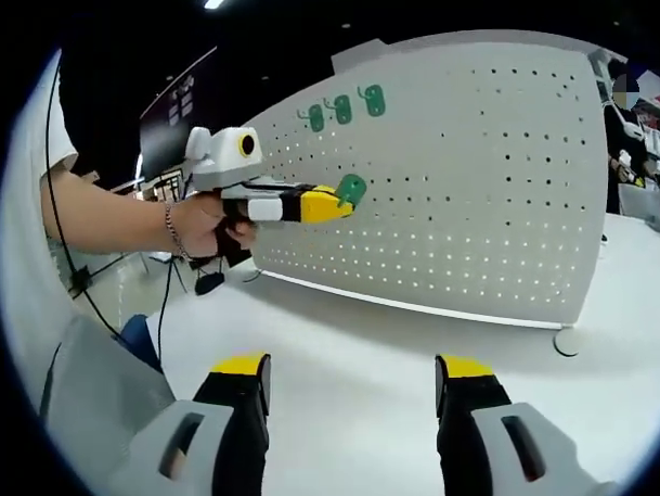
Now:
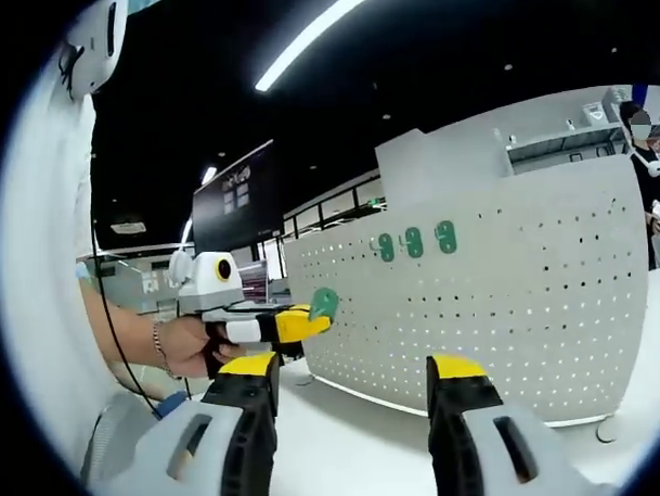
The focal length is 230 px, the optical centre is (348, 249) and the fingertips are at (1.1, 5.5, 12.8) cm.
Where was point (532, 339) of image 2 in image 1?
[487, 231]
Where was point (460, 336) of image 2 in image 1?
[412, 223]
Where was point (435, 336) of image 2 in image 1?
[386, 223]
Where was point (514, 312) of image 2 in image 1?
[469, 199]
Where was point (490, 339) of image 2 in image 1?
[445, 227]
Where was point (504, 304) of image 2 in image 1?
[458, 190]
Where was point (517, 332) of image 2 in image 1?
[472, 222]
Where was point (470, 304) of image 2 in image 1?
[423, 186]
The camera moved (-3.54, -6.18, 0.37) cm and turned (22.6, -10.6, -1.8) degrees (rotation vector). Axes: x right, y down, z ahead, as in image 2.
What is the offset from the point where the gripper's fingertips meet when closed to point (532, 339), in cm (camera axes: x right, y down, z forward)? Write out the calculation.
Match in image 1: (487, 231)
Lens distortion: too large to triangulate
Estimated depth ≈ 20.7 cm
Right of the camera ≈ 23.5 cm
Down from the camera ≈ 11.5 cm
Offset = (right, down, depth) - fingertips = (23.5, 11.5, 20.7) - (1.1, 5.5, 12.8) = (22.4, 6.0, 7.9) cm
If I closed now, would that point be between the fingertips? no
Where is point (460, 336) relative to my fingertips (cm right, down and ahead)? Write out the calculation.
Match in image 1: (412, 223)
Lens distortion: too large to triangulate
Estimated depth ≈ 28.3 cm
Right of the camera ≈ 15.8 cm
Down from the camera ≈ 12.4 cm
Offset = (right, down, depth) - fingertips = (15.8, 12.4, 28.3) - (1.1, 5.5, 12.8) = (14.7, 6.9, 15.5) cm
If I closed now, would that point be between the fingertips? no
